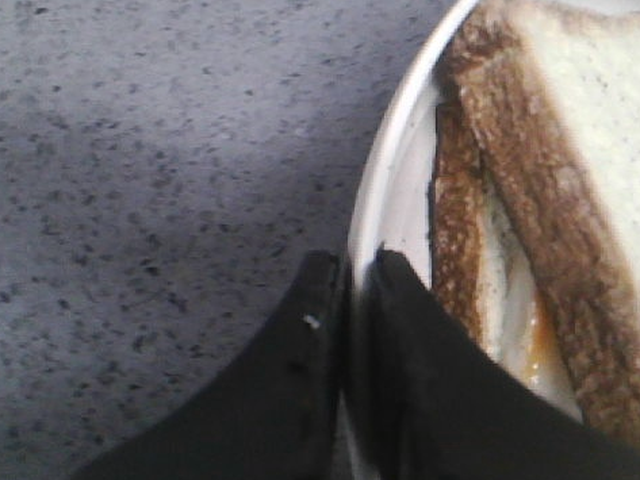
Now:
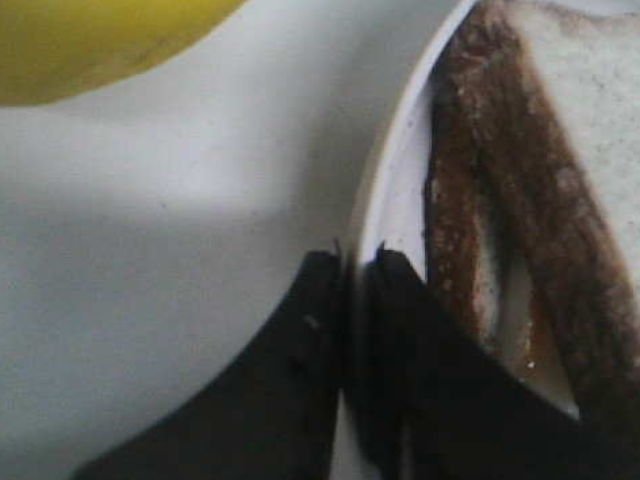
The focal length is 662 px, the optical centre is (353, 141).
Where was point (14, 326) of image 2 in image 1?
out of view
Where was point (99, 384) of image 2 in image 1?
out of view
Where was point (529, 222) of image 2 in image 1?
moved
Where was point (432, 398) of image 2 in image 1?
on the gripper
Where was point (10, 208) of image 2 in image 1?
out of view
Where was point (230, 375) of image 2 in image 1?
on the gripper
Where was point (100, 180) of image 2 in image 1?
out of view
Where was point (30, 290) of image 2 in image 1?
out of view
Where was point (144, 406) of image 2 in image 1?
out of view
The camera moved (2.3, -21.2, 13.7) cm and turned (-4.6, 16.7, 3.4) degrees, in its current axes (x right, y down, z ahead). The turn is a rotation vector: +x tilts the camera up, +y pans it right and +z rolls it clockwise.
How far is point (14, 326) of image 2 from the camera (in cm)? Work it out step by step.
In image 1: out of view, so can't triangulate
Depth ~ 12.3 cm
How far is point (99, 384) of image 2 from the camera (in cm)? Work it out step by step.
In image 1: out of view, so can't triangulate
Depth ~ 13.1 cm
